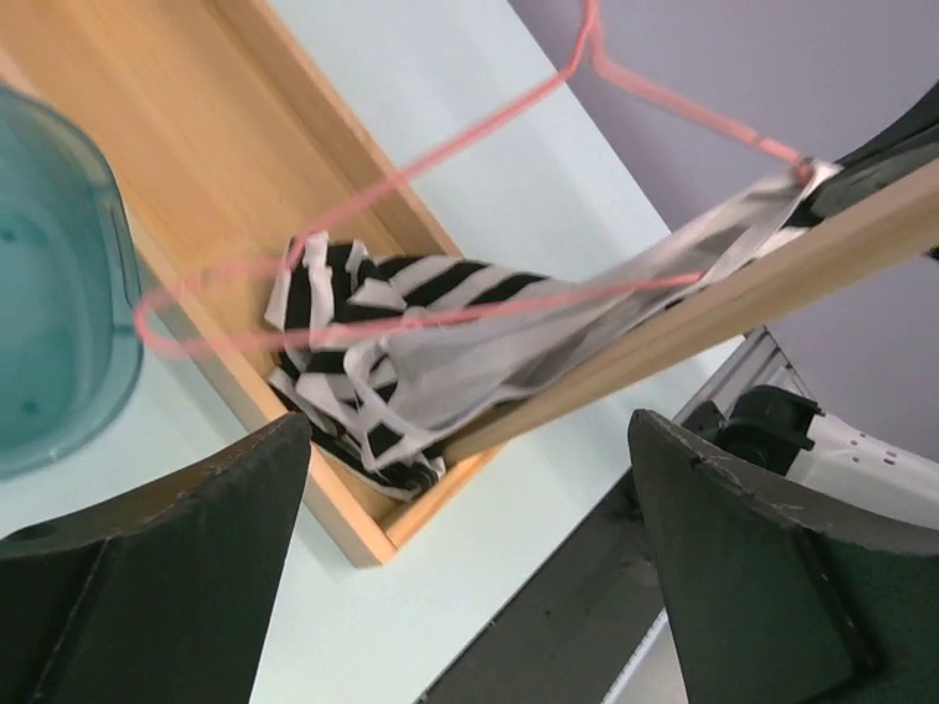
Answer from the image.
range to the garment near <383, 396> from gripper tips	29 cm
